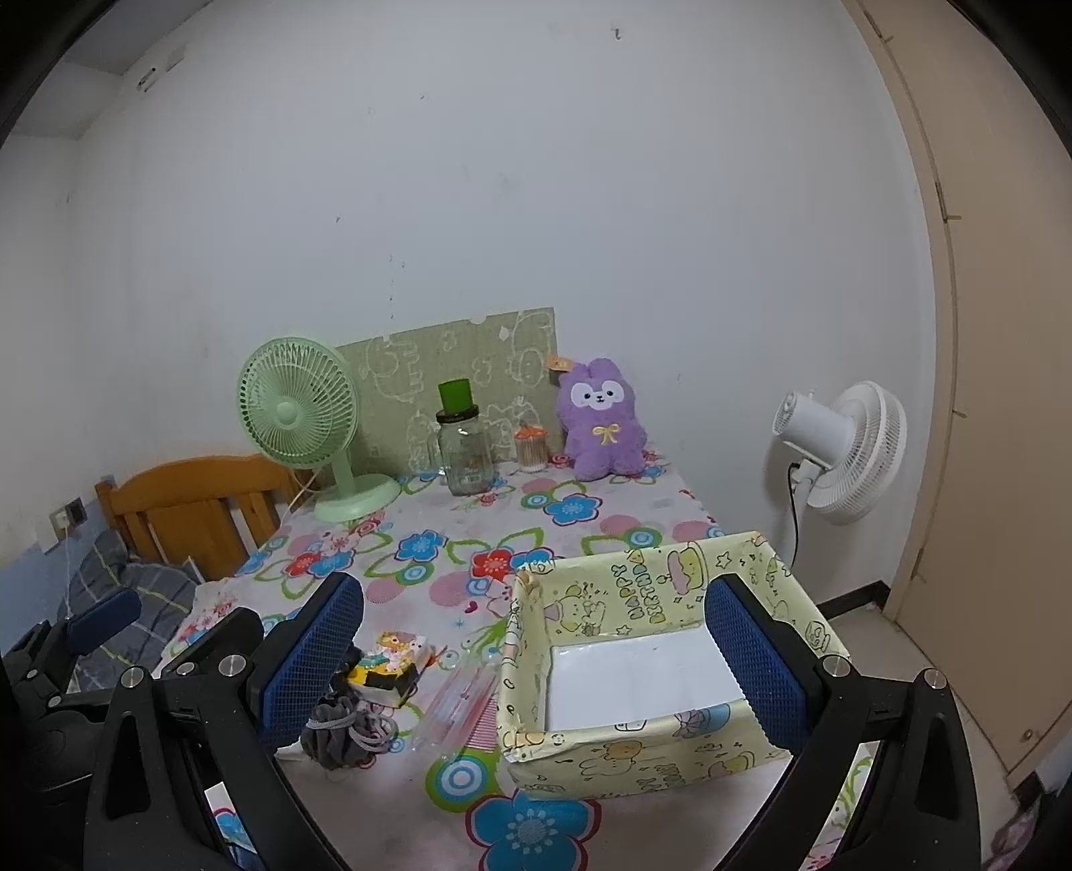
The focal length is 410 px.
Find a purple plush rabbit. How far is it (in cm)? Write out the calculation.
Position in the image: (604, 437)
Opposite edges: (565, 427), (634, 412)
Size in the image = sqrt((634 - 565)**2 + (427 - 412)**2) = 71 px
True size ~ 12.0 cm
Depth = focal length * true size / size in the image = 410 * 12.0 / 71 = 69.3 cm
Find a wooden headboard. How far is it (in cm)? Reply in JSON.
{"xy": [187, 506], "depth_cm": 80.5}
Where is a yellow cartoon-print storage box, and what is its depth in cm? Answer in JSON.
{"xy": [649, 591], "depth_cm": 30.2}
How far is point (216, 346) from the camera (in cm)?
70.7
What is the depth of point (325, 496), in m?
0.714
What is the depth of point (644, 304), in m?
0.716
